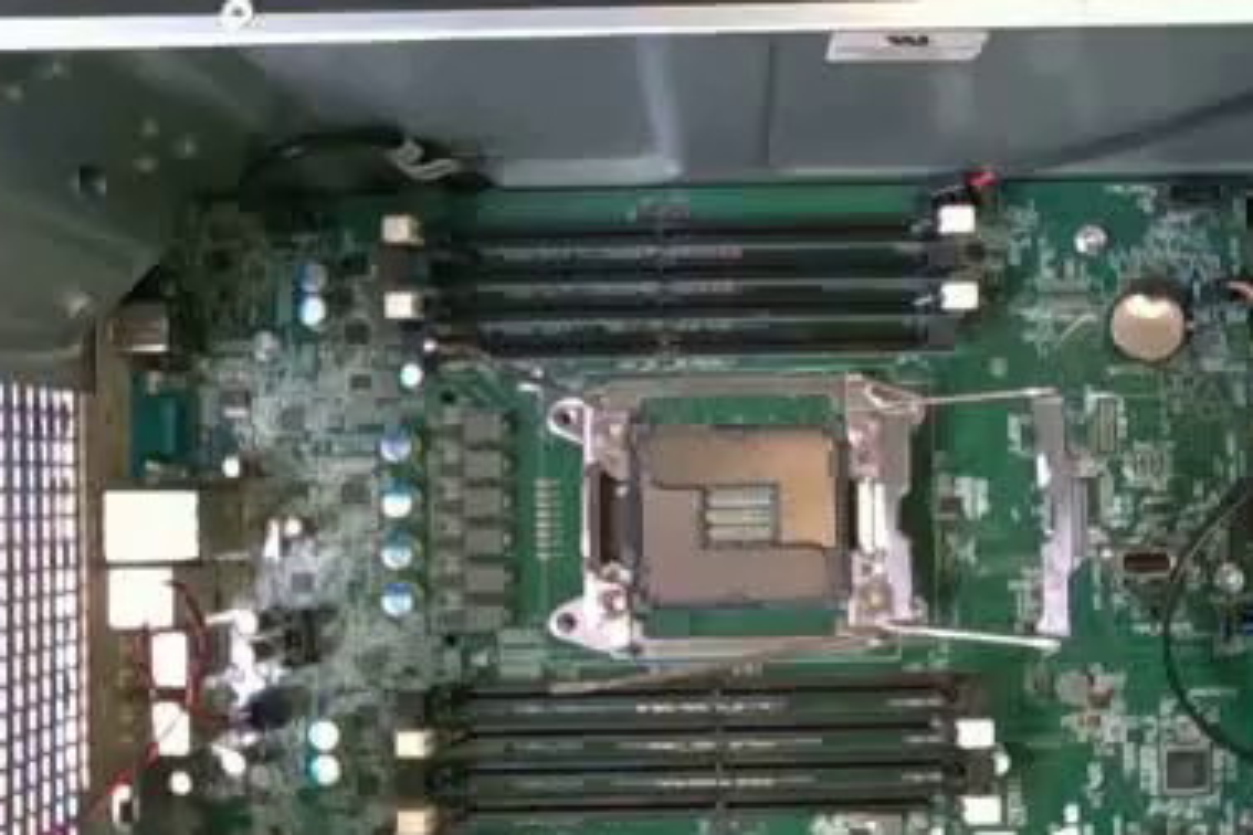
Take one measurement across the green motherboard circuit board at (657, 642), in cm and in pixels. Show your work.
Actual size ≈ 25.5 cm
Edge pixels: (227, 678), (1155, 602)
Size in the image = √((1155 − 227)² + (678 − 602)²) = 931 px
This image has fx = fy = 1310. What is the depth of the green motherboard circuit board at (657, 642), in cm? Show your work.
Depth = focal length × actual size / size in the image = 1310 × 25.5 / 931 = 35.9 cm
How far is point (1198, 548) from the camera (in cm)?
32.2
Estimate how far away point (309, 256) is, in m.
0.363
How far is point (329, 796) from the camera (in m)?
0.358
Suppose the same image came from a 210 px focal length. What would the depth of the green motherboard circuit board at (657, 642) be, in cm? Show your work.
Depth = focal length × actual size / size in the image = 210 × 25.5 / 931 = 5.8 cm
